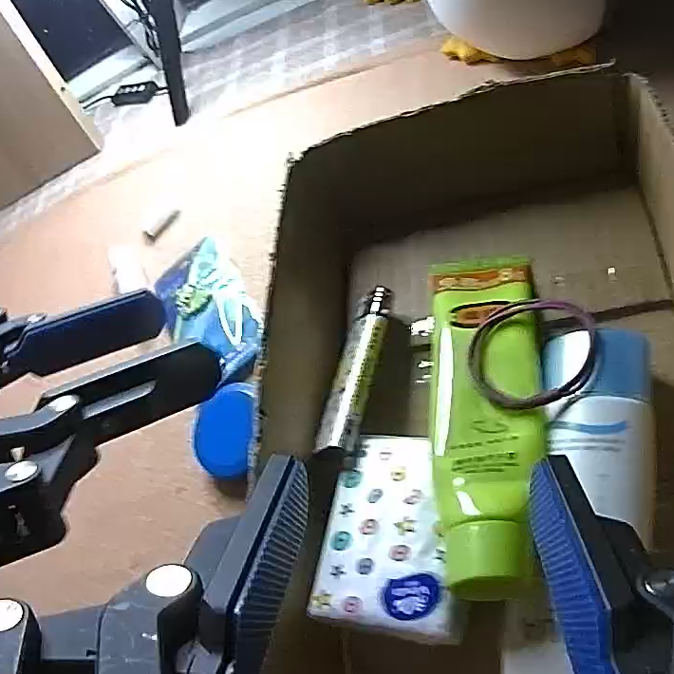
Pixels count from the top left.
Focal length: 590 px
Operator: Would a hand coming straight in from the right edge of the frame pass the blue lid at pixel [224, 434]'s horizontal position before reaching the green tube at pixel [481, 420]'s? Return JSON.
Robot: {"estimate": "no"}
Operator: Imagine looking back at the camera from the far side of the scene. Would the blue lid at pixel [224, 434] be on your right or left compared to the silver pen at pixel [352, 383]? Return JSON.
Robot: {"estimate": "right"}
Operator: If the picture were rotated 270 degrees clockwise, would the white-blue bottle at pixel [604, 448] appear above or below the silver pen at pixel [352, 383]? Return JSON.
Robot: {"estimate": "above"}
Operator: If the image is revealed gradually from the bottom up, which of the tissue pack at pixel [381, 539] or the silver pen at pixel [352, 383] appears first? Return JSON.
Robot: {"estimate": "the tissue pack"}
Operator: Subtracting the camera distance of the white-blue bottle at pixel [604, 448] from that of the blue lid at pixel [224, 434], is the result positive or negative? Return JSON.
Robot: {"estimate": "positive"}
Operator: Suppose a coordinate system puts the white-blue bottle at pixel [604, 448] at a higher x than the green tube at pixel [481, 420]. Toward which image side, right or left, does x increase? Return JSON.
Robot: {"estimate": "right"}
